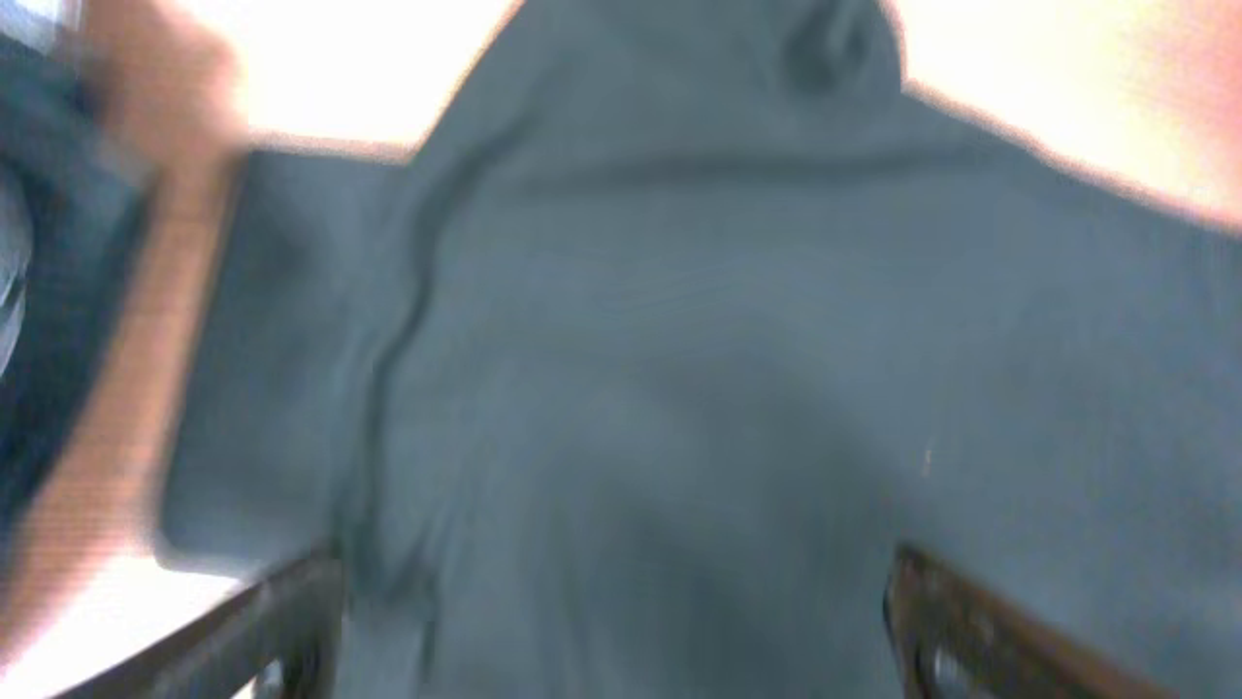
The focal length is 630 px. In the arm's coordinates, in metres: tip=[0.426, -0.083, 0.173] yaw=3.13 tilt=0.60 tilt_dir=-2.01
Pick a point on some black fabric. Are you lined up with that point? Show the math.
Black fabric: pixel (808, 395)
Where the gripper would land if it went straight down: (500, 460)
Gap right in the picture ≈ 0.148 m
Gap up in the picture ≈ 0.031 m
Picture right, in the arm's axes = (cos(yaw), sin(yaw)) = (cos(3.13), sin(3.13)) = (-1.000, 0.012)
Picture up, in the arm's axes = (-sin(yaw), cos(yaw)) = (-0.012, -1.000)
Move = gap right × picture right + gap up × picture up = 0.148 × (-1.000, 0.012) + 0.031 × (-0.012, -1.000) = (-0.148, -0.029) m
New position = tip + move = (0.426, -0.083) + (-0.148, -0.029) = (0.278, -0.112) m
Length of the move = √((-0.148)² + (-0.029)²) = 0.151 m
Lined up (within 0.02 m)? 0.151 ≥ 0.02, so no
